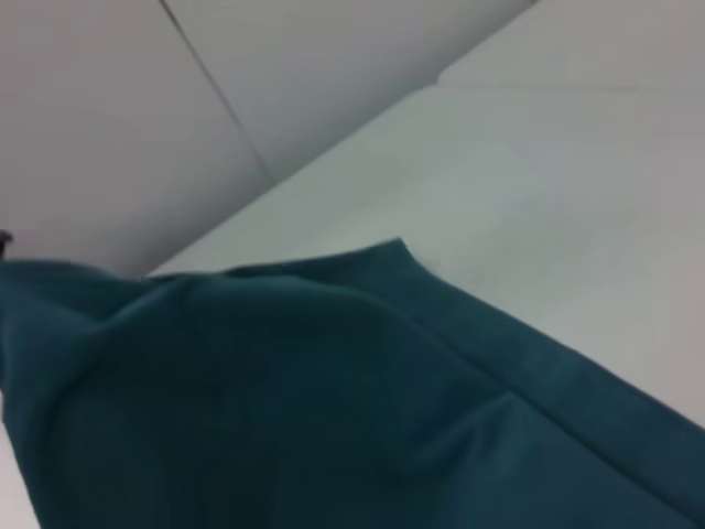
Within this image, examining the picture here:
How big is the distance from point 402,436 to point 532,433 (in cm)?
6.1

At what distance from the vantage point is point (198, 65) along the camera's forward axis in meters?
0.70

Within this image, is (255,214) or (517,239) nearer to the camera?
(517,239)

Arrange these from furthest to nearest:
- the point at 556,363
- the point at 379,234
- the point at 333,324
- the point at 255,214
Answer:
the point at 255,214, the point at 379,234, the point at 333,324, the point at 556,363

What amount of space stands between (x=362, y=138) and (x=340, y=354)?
384 millimetres

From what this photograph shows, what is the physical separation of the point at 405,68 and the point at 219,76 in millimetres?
228

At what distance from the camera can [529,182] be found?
0.47 meters

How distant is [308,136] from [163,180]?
0.17m

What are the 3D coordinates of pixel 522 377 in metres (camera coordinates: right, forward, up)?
(0.076, 0.309, -0.050)

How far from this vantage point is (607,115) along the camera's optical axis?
0.49m

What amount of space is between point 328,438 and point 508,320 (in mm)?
111

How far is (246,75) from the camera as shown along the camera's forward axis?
0.73 m

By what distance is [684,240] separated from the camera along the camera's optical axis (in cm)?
34.4

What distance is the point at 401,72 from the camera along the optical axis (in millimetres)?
808

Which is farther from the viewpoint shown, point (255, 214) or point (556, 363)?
point (255, 214)

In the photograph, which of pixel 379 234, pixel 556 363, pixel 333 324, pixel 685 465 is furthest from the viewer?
pixel 379 234

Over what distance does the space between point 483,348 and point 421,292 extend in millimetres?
83

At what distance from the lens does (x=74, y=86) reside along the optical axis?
653 mm

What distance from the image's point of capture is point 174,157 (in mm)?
718

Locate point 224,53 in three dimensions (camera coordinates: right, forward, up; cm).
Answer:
(-14.2, 70.9, 22.7)

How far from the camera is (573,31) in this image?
2.200 feet

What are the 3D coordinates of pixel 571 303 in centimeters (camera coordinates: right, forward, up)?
(10.9, 34.6, -1.8)

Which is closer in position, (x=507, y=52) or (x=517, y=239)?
(x=517, y=239)
